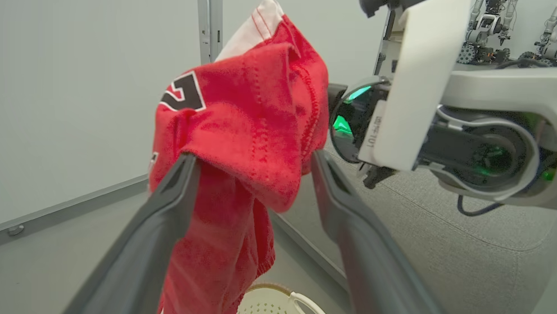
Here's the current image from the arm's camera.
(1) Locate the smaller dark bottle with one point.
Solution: not in the image
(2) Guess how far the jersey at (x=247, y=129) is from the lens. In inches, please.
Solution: 4.3 inches
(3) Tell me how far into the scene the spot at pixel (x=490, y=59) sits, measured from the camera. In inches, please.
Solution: 131.9 inches
